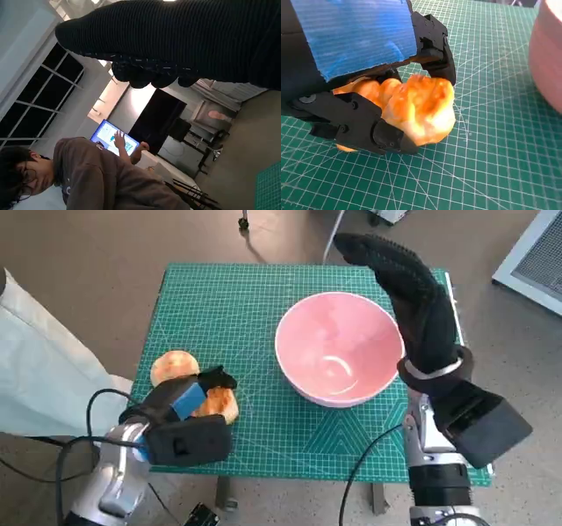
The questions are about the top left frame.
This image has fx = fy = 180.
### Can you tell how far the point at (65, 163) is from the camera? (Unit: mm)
Approximately 625 mm.

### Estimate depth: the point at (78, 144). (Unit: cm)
Looks like 65.2 cm.

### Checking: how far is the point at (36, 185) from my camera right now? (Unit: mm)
585 mm.

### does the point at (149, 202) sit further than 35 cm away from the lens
Yes.

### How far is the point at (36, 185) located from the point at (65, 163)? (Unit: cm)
Straight line: 11.0 cm.

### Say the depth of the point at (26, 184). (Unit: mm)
It's 559 mm away.

